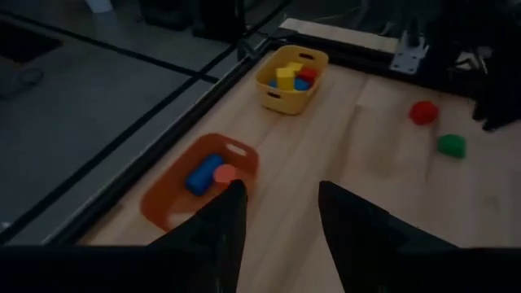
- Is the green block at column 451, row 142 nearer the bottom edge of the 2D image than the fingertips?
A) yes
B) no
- B) no
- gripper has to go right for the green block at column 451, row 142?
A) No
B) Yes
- B) Yes
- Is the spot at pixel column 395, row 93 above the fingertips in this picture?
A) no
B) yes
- B) yes
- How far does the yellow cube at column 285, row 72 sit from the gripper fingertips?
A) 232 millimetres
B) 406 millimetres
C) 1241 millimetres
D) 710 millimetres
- B) 406 millimetres
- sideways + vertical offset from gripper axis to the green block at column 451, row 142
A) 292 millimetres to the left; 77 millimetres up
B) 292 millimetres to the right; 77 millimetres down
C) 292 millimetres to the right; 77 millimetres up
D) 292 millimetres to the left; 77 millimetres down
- B) 292 millimetres to the right; 77 millimetres down
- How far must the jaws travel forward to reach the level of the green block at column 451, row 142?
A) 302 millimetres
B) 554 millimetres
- A) 302 millimetres
